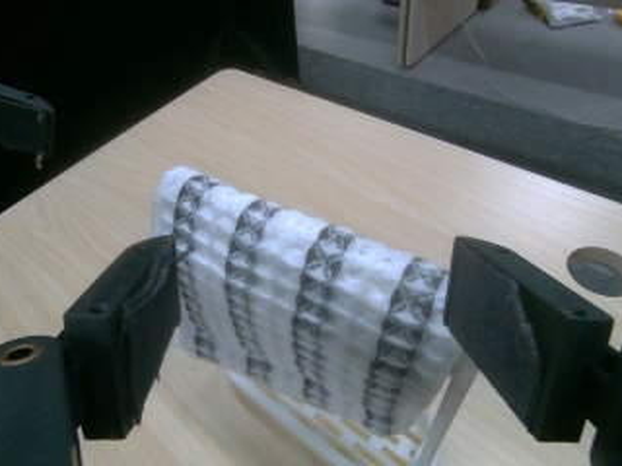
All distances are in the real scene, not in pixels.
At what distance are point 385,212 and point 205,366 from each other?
0.223 meters

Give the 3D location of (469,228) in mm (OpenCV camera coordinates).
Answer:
(145, -5, 404)

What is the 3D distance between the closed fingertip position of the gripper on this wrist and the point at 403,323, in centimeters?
4.6

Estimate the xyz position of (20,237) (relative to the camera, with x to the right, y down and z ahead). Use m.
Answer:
(-0.329, 0.006, 0.449)

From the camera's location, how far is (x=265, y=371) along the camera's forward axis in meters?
0.230

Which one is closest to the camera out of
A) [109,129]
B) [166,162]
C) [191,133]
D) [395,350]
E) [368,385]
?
[395,350]

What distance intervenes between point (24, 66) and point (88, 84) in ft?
0.583

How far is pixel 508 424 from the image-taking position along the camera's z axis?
0.293m

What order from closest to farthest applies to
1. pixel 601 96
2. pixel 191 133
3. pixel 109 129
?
pixel 191 133, pixel 109 129, pixel 601 96

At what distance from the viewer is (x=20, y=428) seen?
0.151 ft

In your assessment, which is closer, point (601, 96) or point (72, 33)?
point (72, 33)

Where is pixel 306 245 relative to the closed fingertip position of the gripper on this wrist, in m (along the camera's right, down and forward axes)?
(-0.001, -0.002, 0.043)

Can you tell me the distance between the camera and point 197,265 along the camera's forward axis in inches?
7.25

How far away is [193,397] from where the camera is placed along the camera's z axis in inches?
12.58

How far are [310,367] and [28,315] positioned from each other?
328 mm

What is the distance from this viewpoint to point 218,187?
180 millimetres

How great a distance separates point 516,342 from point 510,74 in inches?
70.44

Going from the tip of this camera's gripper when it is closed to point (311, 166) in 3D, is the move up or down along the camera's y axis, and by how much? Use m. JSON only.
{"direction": "up", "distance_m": 0.082}

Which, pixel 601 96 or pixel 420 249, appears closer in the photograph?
pixel 420 249

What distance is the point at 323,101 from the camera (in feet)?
1.841

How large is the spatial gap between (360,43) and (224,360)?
6.259ft

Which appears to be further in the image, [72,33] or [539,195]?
[72,33]

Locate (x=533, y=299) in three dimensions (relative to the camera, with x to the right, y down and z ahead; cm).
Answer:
(3.7, 1.1, 7.5)

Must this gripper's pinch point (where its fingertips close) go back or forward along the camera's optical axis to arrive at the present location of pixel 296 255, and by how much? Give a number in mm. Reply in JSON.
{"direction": "forward", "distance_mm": 44}

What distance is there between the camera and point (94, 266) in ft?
1.352

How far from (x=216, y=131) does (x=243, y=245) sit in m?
0.412

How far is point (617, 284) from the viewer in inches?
14.08
